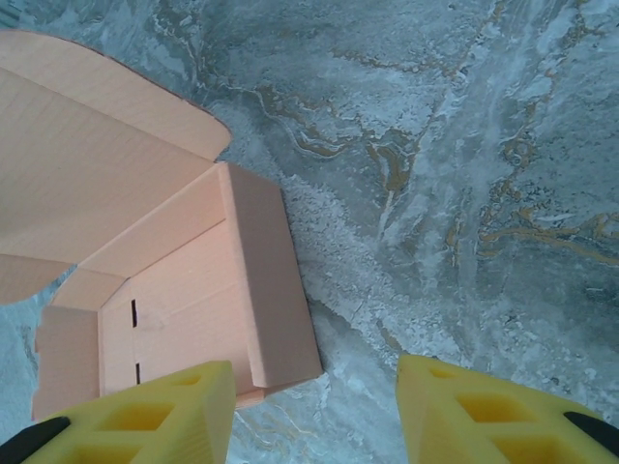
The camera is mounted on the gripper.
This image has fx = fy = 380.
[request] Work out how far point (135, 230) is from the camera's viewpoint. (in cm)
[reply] ~22.1 centimetres
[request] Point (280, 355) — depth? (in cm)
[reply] ~15.3 centimetres
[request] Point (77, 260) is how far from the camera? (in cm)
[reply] ~24.2 centimetres
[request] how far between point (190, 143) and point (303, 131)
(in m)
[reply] ~0.066 metres
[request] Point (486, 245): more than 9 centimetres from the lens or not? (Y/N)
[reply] Y
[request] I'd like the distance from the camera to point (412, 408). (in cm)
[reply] ~8.1 centimetres
